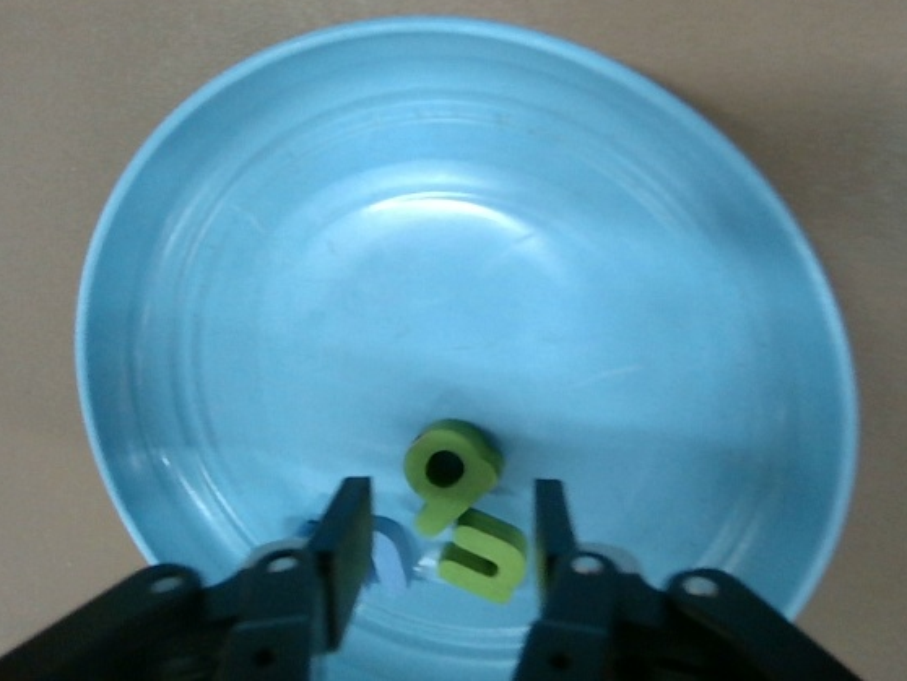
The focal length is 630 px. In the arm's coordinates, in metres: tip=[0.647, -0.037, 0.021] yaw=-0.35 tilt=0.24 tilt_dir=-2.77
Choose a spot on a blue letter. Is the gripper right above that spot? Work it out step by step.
Blue letter: pixel (390, 555)
Where the gripper would land: (460, 509)
Error right in the picture ≈ -0.023 m
Error up in the picture ≈ -0.019 m
Picture right, in the arm's axes = (cos(yaw), sin(yaw)) = (cos(-0.35), sin(-0.35)) = (0.939, -0.343)
Picture up, in the arm's axes = (-sin(yaw), cos(yaw)) = (0.343, 0.939)
Move = error right · picture right + error up · picture up = -0.023 · (0.939, -0.343) + (-0.019) · (0.343, 0.939) = (-0.028, -0.010) m
Goal = tip + move = (0.647, -0.037) + (-0.028, -0.010) = (0.619, -0.047) m
Distance to move = √((-0.028)² + (-0.010)²) = 0.030 m
Lined up (within 0.02 m)? 0.030 ≥ 0.02, so no
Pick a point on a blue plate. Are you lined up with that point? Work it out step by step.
Blue plate: pixel (452, 226)
Where the gripper would land: (460, 509)
Error right in the picture ≈ -0.001 m
Error up in the picture ≈ 0.078 m
Picture right, in the arm's axes = (cos(yaw), sin(yaw)) = (cos(-0.35), sin(-0.35)) = (0.939, -0.343)
Picture up, in the arm's axes = (-sin(yaw), cos(yaw)) = (0.343, 0.939)
Move = error right · picture right + error up · picture up = -0.001 · (0.939, -0.343) + 0.078 · (0.343, 0.939) = (0.026, 0.074) m
Goal = tip + move = (0.647, -0.037) + (0.026, 0.074) = (0.673, 0.037) m
Distance to move = √(0.026² + 0.074²) = 0.078 m
Lined up (within 0.02 m)? 0.078 ≥ 0.02, so no
